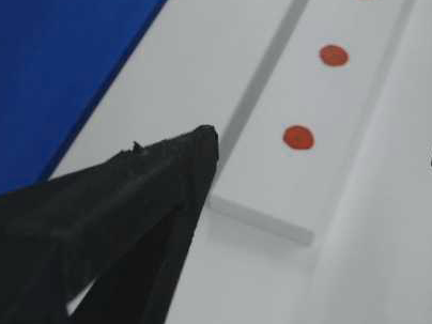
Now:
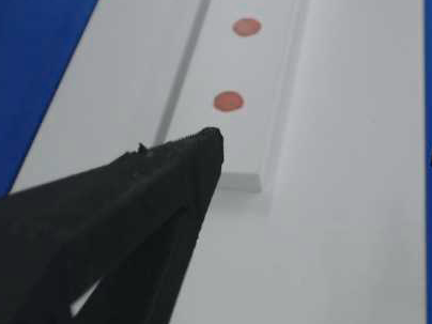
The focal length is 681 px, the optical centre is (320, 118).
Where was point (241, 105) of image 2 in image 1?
[311, 145]
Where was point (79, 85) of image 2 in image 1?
[146, 70]
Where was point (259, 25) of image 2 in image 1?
[346, 56]
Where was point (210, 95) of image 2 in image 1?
[281, 127]
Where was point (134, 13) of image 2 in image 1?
[217, 2]
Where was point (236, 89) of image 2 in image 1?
[309, 125]
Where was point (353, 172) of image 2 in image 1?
[408, 249]
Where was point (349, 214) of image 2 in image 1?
[395, 296]
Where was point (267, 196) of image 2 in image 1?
[316, 252]
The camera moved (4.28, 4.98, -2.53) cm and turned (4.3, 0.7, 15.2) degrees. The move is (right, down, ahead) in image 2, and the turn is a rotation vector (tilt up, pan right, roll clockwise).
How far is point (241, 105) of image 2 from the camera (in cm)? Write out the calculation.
Match in image 1: (311, 145)
Lens distortion: small
Without the rotation = (311, 145) rotated by (-4.3, -0.7, -15.2) degrees = (317, 198)
Disparity in y = 198 - 105 = 93 px
Pixels from centre = 198 - 118 = 80 px
Depth = (focal length · move down - pixels from centre · move ahead) / disparity = (681 · 4.98 - 80 · (-2.53)) / 93 = (3391.38 - (-202.4)) / 93 = 3593.78 / 93 = 38.6 cm
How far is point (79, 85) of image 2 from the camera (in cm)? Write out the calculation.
Match in image 1: (146, 70)
Lens distortion: small
Without the rotation = (146, 70) rotated by (-4.3, -0.7, -15.2) degrees = (137, 169)
Disparity in y = 169 - 85 = 84 px
Pixels from centre = 169 - 118 = 51 px
Depth = (focal length · move down - pixels from centre · move ahead) / disparity = (681 · 4.98 - 51 · (-2.53)) / 84 = (3391.38 - (-129.03)) / 84 = 3520.41 / 84 = 41.9 cm
